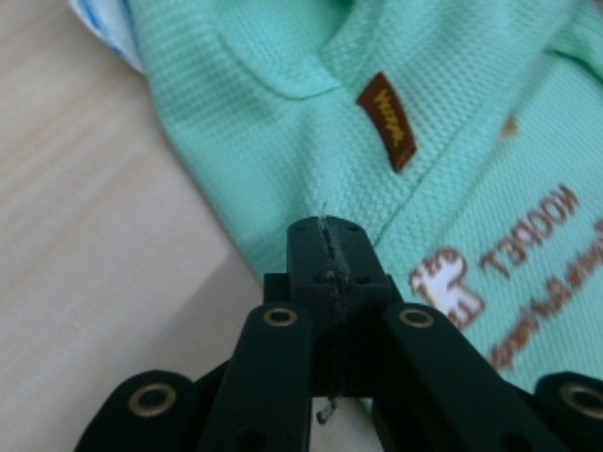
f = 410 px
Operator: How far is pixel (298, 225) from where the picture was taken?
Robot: 9.5 cm.
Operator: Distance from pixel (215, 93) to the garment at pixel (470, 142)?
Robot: 7.0 cm.
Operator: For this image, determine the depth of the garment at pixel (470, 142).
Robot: 11.4 cm.
